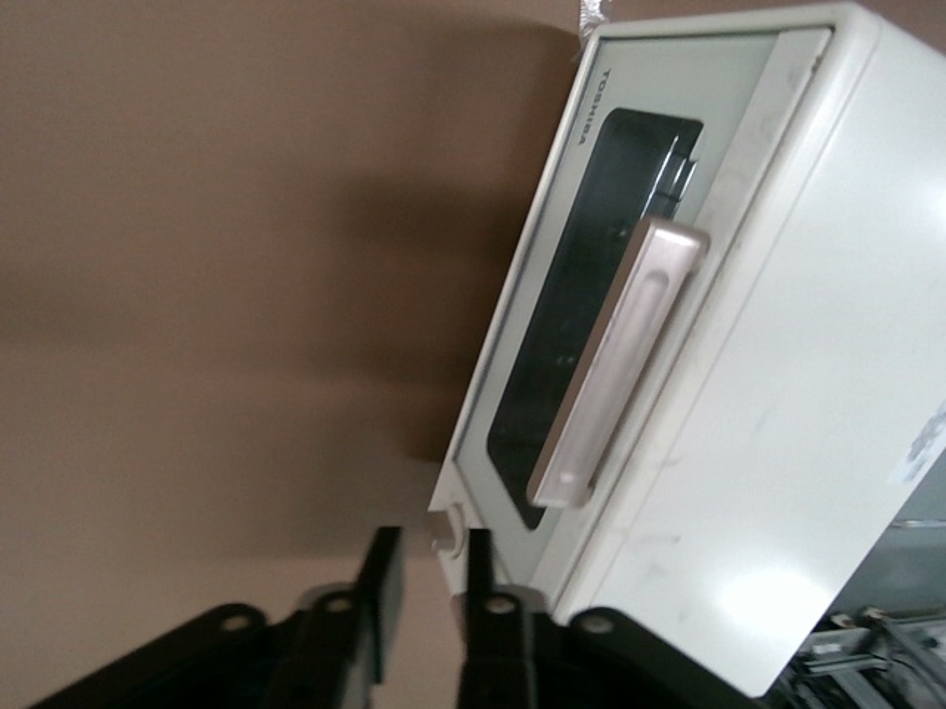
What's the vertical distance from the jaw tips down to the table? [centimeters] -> The drop is 25.2 cm.
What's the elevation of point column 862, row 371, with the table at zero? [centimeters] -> Its height is 20.8 cm.
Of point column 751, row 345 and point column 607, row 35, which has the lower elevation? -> It's point column 607, row 35.
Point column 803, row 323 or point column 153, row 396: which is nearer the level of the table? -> It's point column 153, row 396.
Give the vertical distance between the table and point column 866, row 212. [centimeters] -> Its height is 20.7 cm.
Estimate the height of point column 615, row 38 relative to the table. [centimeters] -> Its height is 5.1 cm.
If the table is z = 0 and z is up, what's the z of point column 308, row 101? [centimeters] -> It's 0.0 cm up.
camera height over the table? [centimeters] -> It's 36.0 cm up.
